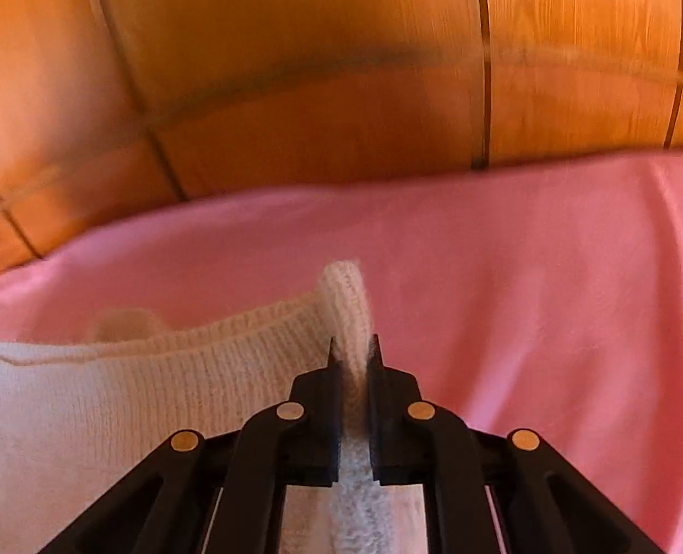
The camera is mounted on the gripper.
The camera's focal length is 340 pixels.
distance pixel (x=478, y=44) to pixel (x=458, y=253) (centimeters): 26.1
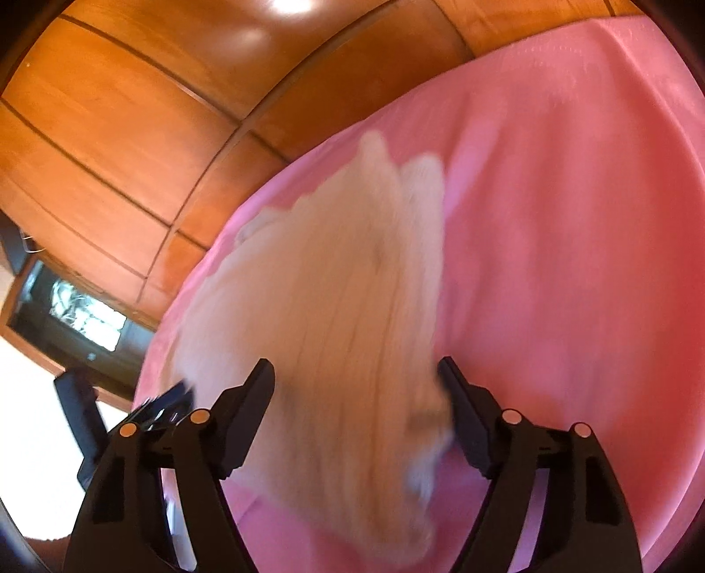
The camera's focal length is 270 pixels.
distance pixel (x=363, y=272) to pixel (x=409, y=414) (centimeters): 8.8
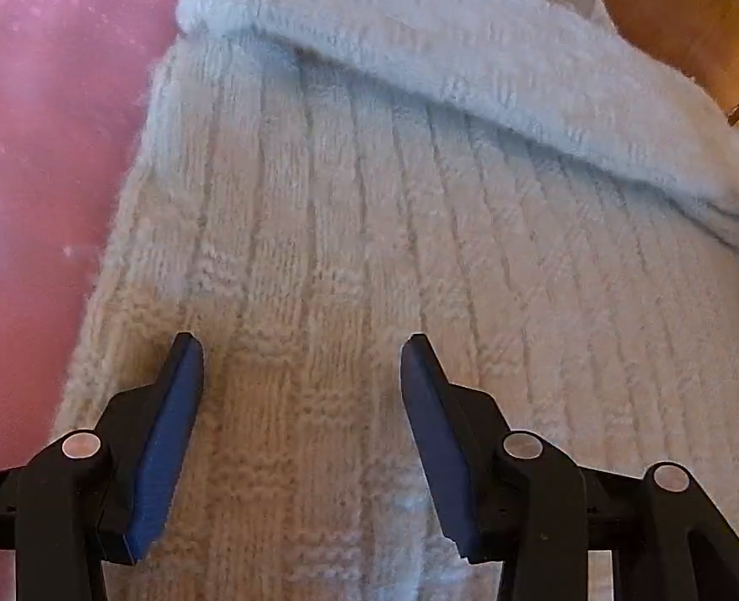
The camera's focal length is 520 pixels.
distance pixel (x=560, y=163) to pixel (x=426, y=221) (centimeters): 9.3
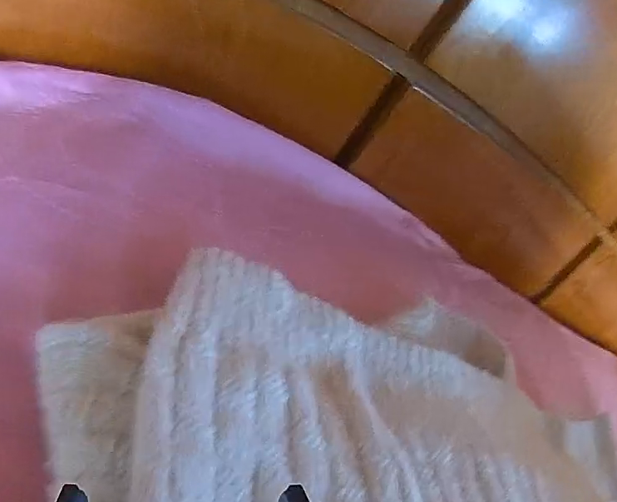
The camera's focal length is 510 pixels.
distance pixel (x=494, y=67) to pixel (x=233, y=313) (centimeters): 39.0
